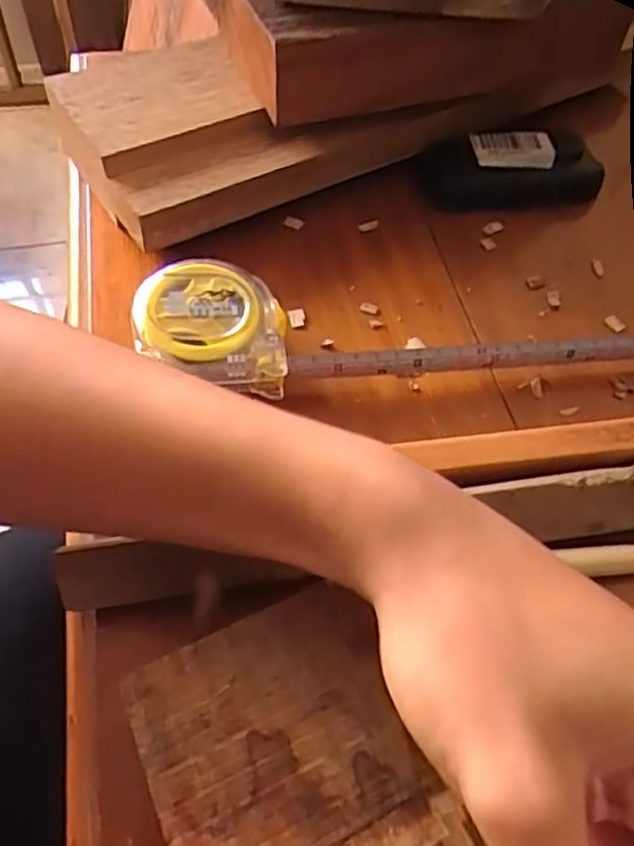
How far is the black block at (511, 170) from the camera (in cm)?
40.4
